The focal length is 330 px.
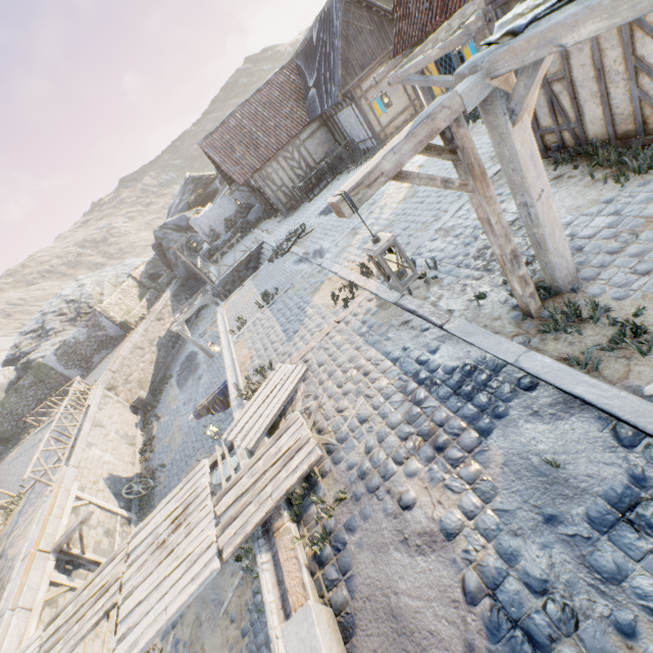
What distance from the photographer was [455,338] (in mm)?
5059

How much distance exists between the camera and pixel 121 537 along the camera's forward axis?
12.2 meters

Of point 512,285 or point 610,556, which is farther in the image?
point 512,285

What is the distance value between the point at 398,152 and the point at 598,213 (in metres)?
4.02

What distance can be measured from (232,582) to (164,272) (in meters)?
33.9

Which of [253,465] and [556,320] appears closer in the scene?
[556,320]

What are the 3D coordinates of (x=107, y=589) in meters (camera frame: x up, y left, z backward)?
(-4.63, 3.86, -5.75)

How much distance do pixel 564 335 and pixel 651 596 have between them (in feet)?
8.37

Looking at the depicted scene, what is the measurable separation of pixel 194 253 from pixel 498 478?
3336 centimetres

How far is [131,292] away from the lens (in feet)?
102

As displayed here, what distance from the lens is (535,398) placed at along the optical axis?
372 centimetres

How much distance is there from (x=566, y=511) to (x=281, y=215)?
2054 cm

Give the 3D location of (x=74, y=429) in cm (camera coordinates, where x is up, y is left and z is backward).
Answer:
(-526, 1289, -1673)

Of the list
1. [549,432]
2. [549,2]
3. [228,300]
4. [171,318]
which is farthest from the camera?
[171,318]

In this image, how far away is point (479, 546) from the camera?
3125 millimetres

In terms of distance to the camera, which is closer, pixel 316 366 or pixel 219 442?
pixel 316 366

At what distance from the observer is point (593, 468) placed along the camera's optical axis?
299 cm

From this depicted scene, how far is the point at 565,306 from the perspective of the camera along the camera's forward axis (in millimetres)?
4031

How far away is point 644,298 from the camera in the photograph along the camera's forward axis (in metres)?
3.72

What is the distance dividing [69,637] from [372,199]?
13.3 meters

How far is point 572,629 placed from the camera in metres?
2.44

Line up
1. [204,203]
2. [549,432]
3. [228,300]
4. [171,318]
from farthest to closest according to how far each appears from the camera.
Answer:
1. [204,203]
2. [171,318]
3. [228,300]
4. [549,432]

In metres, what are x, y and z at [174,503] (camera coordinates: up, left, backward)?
(-3.41, 2.92, -6.29)
